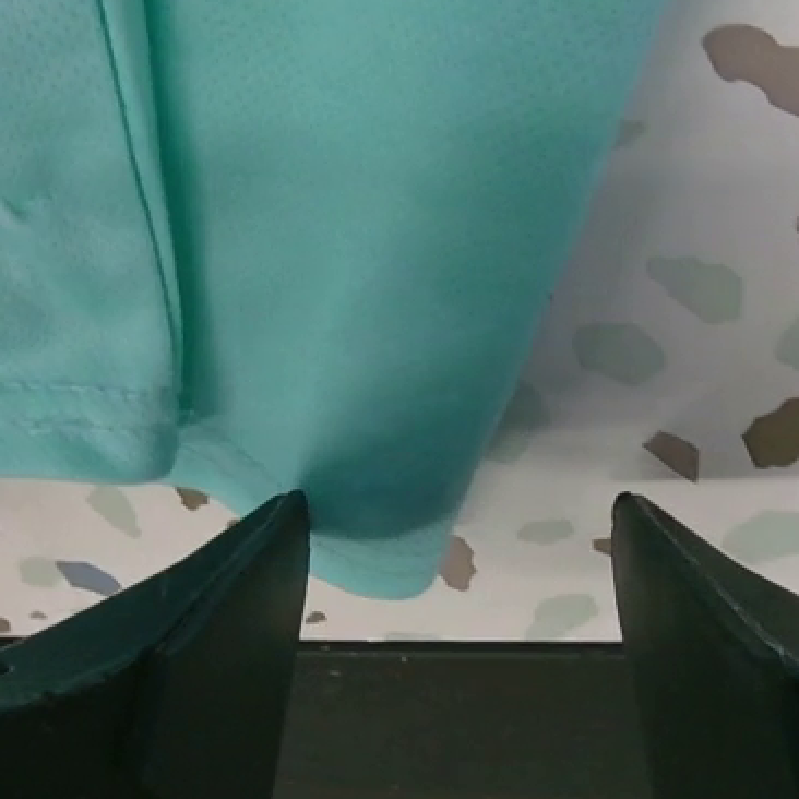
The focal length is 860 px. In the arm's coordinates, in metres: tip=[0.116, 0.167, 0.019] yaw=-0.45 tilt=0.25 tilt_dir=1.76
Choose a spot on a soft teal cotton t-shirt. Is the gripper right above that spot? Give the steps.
Soft teal cotton t-shirt: pixel (180, 180)
Going straight down, the gripper lands at: (460, 511)
Gap right in the picture ≈ -0.039 m
Gap up in the picture ≈ 0.059 m
Picture right, in the arm's axes = (cos(yaw), sin(yaw)) = (cos(-0.45), sin(-0.45)) = (0.900, -0.435)
Picture up, in the arm's axes = (-sin(yaw), cos(yaw)) = (0.435, 0.900)
Move = gap right · picture right + gap up · picture up = -0.039 · (0.900, -0.435) + 0.059 · (0.435, 0.900) = (-0.009, 0.070) m
Target = tip + move = (0.116, 0.167) + (-0.009, 0.070) = (0.107, 0.237) m
Length of the move = √((-0.009)² + 0.070²) = 0.071 m
Lined up (within 0.02 m)? 0.071 ≥ 0.02, so no
